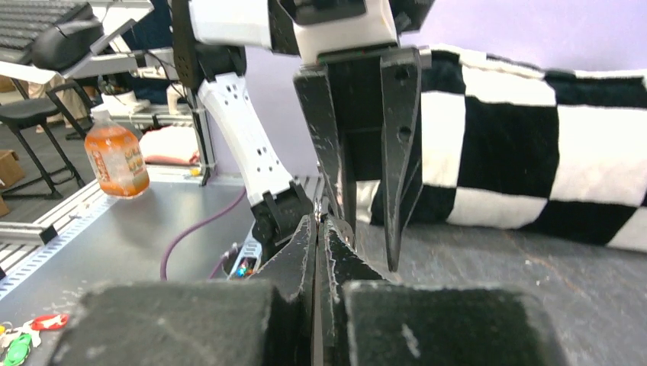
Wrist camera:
Would you say point (261,132) is behind point (472,252), depth-wise, from the camera's view? Answer yes or no. -> No.
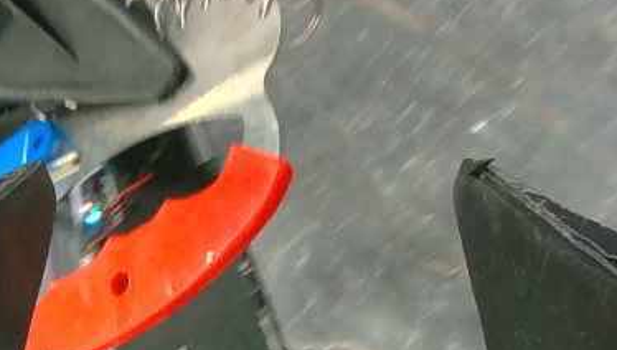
Would you say point (451,162) is behind point (139,291), depth-wise, from the camera's view? Answer yes or no. -> Yes.
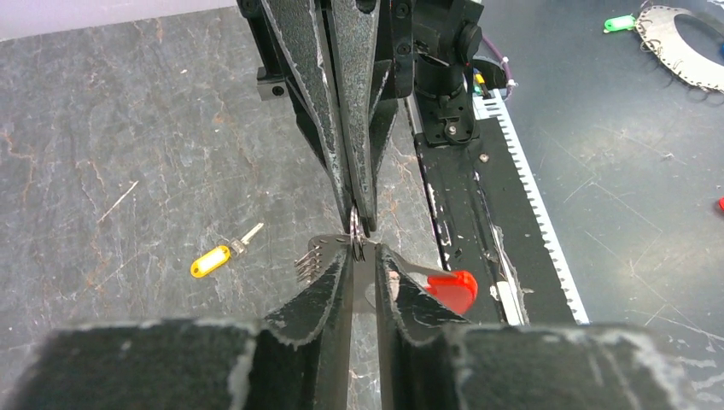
Would you say point (368,147) is behind point (178,196), depth-wise, from the camera's view? Answer yes or no. -> No.
